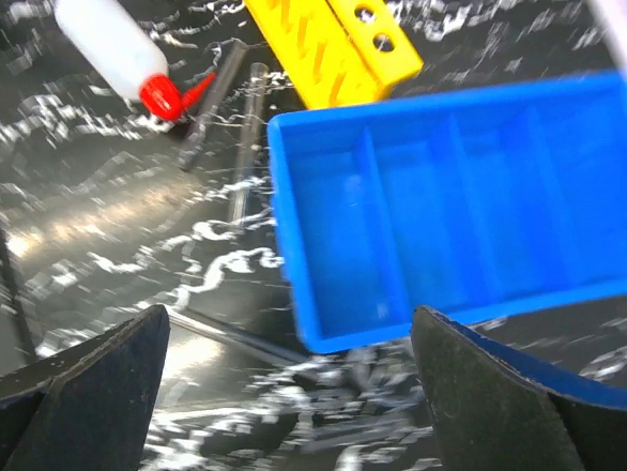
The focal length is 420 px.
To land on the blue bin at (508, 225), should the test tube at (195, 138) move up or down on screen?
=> down
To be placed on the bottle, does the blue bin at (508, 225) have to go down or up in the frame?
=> up
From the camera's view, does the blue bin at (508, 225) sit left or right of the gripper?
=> right
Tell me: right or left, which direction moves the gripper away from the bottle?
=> right
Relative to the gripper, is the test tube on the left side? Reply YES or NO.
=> YES.
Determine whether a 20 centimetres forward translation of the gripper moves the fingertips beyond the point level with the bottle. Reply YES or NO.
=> NO.
